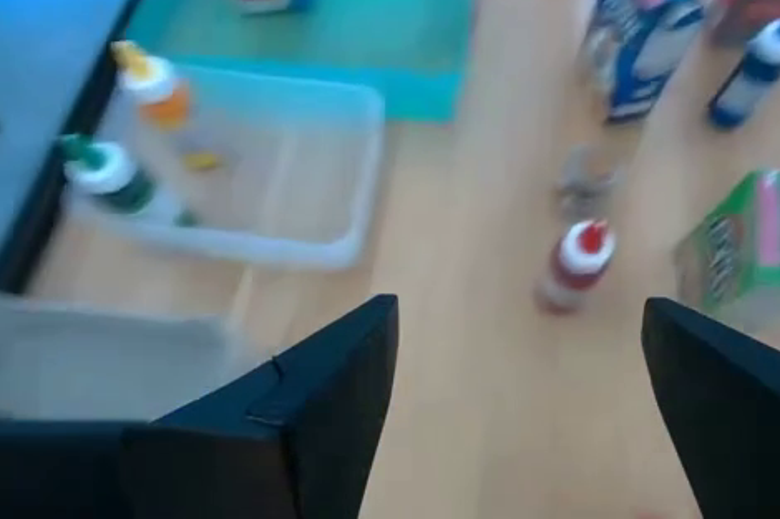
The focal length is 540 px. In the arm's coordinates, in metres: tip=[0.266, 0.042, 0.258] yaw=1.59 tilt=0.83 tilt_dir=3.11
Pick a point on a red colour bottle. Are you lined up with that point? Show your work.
Red colour bottle: at (581, 256)
Where the gripper would land if it went straight down: (465, 444)
Error right in the picture ≈ 0.062 m
Error up in the picture ≈ 0.092 m
Picture right, in the arm's axes = (cos(yaw), sin(yaw)) = (cos(1.59), sin(1.59)) = (-0.019, 1.000)
Picture up, in the arm's axes = (-sin(yaw), cos(yaw)) = (-1.000, -0.019)
Move = error right · picture right + error up · picture up = 0.062 · (-0.019, 1.000) + 0.092 · (-1.000, -0.019) = (-0.093, 0.060) m
Goal = tip + move = (0.266, 0.042) + (-0.093, 0.060) = (0.173, 0.102) m
Distance to move = √((-0.093)² + 0.060²) = 0.111 m
Lined up (within 0.02 m)? 0.111 ≥ 0.02, so no
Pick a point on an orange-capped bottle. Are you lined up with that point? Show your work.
Orange-capped bottle: at (150, 78)
Where the gripper would land if it went straight down: (465, 444)
Error right in the picture ≈ -0.208 m
Error up in the picture ≈ 0.206 m
Picture right, in the arm's axes = (cos(yaw), sin(yaw)) = (cos(1.59), sin(1.59)) = (-0.019, 1.000)
Picture up, in the arm's axes = (-sin(yaw), cos(yaw)) = (-1.000, -0.019)
Move = error right · picture right + error up · picture up = -0.208 · (-0.019, 1.000) + 0.206 · (-1.000, -0.019) = (-0.202, -0.212) m
Goal = tip + move = (0.266, 0.042) + (-0.202, -0.212) = (0.064, -0.170) m
Distance to move = √((-0.202)² + (-0.212)²) = 0.293 m
Lined up (within 0.02 m)? 0.293 ≥ 0.02, so no
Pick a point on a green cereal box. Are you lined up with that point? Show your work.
Green cereal box: at (754, 269)
Where the gripper would land if it went straight down: (465, 444)
Error right in the picture ≈ 0.149 m
Error up in the picture ≈ 0.077 m
Picture right, in the arm's axes = (cos(yaw), sin(yaw)) = (cos(1.59), sin(1.59)) = (-0.019, 1.000)
Picture up, in the arm's axes = (-sin(yaw), cos(yaw)) = (-1.000, -0.019)
Move = error right · picture right + error up · picture up = 0.149 · (-0.019, 1.000) + 0.077 · (-1.000, -0.019) = (-0.080, 0.148) m
Goal = tip + move = (0.266, 0.042) + (-0.080, 0.148) = (0.186, 0.190) m
Distance to move = √((-0.080)² + 0.148²) = 0.168 m
Lined up (within 0.02 m)? 0.168 ≥ 0.02, so no
